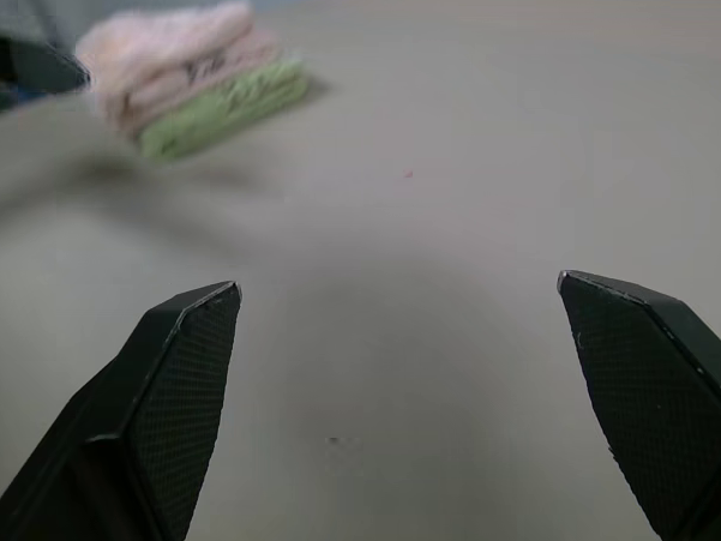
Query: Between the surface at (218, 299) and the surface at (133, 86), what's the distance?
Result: roughly 36.3 cm
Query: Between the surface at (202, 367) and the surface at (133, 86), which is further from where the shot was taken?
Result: the surface at (133, 86)
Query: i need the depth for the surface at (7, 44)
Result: roughly 27.4 cm
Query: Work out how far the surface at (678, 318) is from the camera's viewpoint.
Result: roughly 7.2 cm
